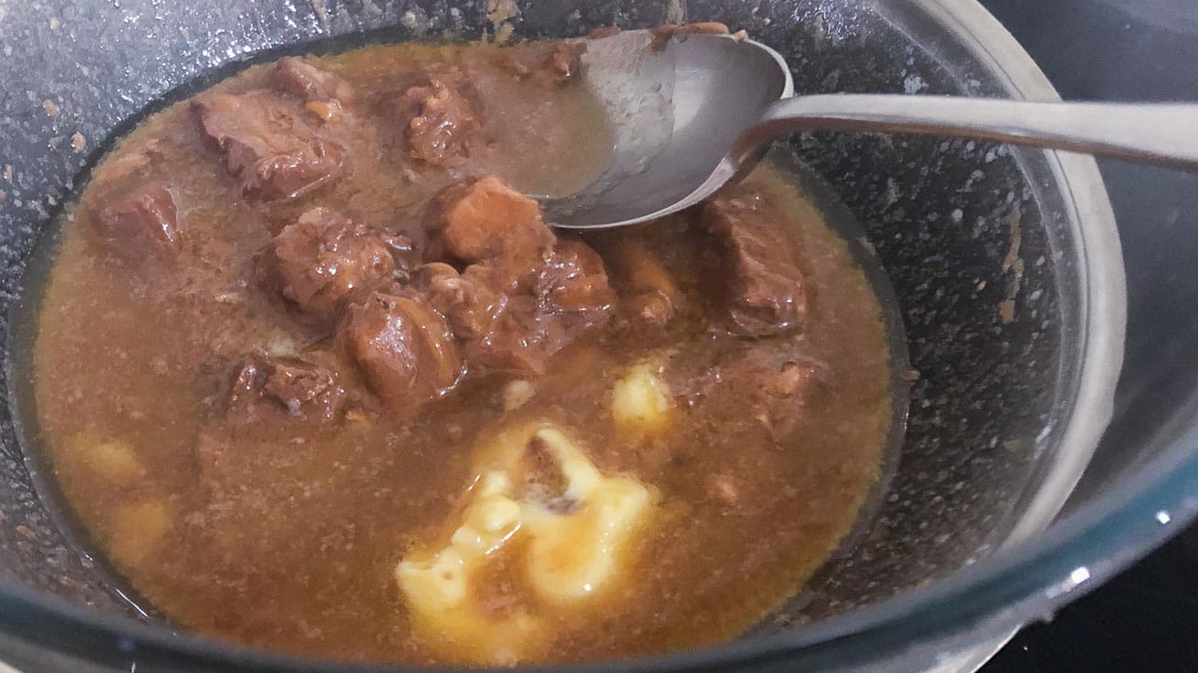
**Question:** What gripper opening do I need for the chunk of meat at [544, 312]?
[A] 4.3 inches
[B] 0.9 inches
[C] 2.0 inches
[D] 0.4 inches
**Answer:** B

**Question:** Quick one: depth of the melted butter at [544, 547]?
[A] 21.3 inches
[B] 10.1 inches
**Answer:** B

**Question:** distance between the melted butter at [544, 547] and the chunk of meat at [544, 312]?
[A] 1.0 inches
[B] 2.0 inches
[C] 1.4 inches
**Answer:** B

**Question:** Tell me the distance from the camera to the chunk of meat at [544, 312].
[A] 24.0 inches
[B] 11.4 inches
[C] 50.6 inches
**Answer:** B

